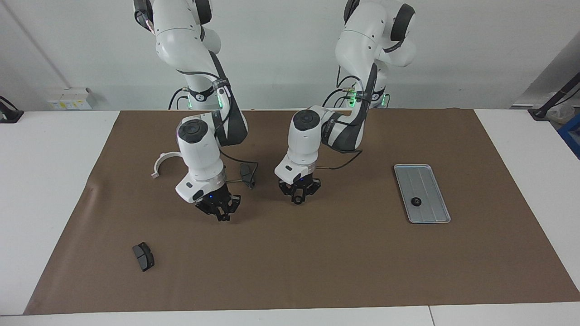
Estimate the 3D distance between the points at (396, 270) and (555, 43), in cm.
193.7
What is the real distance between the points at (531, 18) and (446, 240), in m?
1.563
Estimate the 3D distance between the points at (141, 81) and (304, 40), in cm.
110.0
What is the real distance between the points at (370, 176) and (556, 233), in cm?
63.1
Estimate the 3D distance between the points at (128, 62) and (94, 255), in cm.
130.1
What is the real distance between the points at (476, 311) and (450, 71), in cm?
160.3
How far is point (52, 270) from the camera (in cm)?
82.4
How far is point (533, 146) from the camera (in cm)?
115.8
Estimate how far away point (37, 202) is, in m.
0.954
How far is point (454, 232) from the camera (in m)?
0.922
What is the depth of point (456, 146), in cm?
114.2
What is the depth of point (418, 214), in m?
0.950
